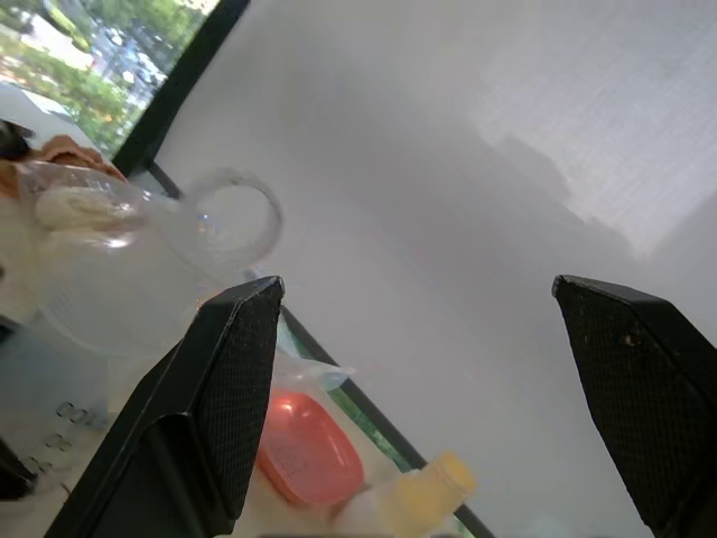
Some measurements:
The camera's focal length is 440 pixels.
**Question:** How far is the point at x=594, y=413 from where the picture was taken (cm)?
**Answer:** ~8.6 cm

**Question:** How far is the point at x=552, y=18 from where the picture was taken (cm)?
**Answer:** ~61.5 cm

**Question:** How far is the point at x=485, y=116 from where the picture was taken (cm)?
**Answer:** ~66.0 cm

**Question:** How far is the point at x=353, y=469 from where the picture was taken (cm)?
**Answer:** ~48.7 cm

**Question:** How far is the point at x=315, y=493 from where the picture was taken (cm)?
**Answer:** ~42.1 cm

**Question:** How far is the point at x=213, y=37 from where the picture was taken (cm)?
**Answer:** ~83.1 cm

